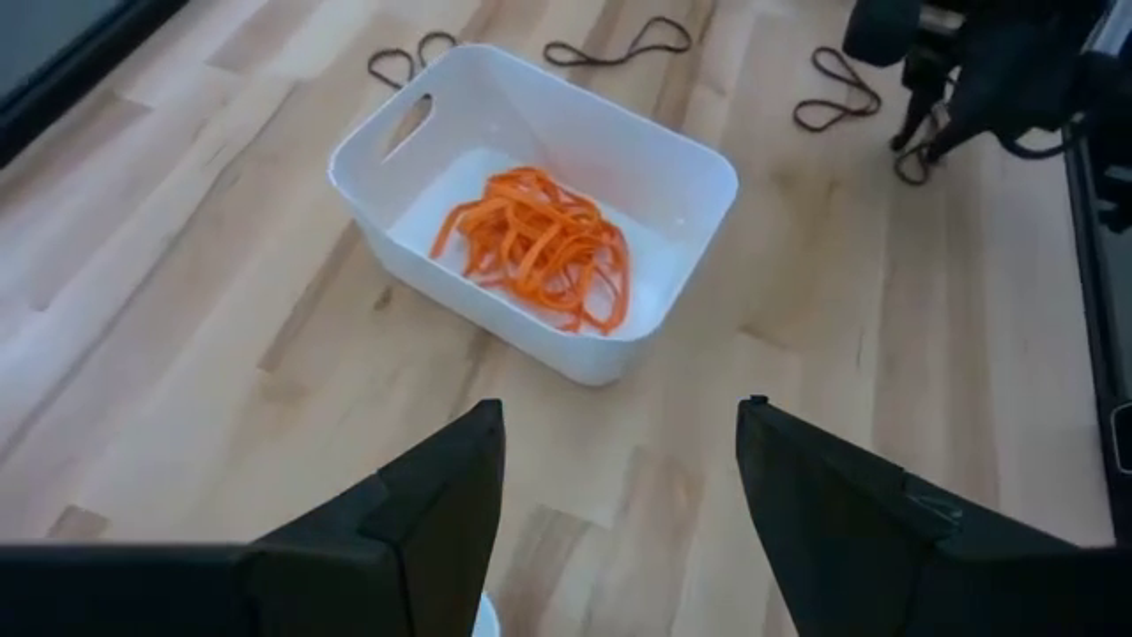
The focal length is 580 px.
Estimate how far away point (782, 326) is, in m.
0.369
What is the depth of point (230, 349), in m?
0.332
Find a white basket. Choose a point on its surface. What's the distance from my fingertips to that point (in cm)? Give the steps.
Where the fingertips would meet: pixel (623, 425), depth ≈ 11.0 cm
White basket: pixel (513, 117), depth ≈ 38.2 cm
Ahead = object depth − fingertip depth = 38.2 − 11.0 = 27.2 cm
Right of the fingertips ≈ -4.8 cm
Down from the fingertips ≈ -15.7 cm
Straight-line distance = √(ahead² + right² + down²) = √(27.2² + (-4.8)² + (-15.7)²) = 31.8 cm
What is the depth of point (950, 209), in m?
0.429
